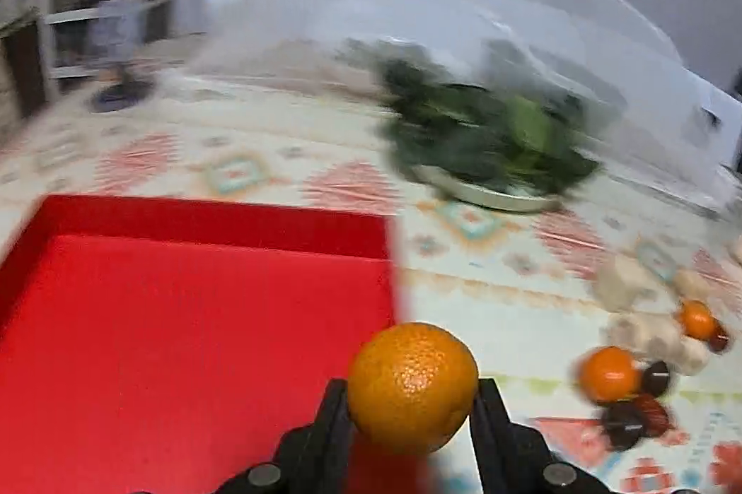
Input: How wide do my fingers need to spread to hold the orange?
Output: Roughly 3.5 cm.
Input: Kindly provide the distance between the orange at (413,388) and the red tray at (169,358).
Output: Somewhere around 14.6 cm.
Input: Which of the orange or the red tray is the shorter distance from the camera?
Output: The orange is closest.
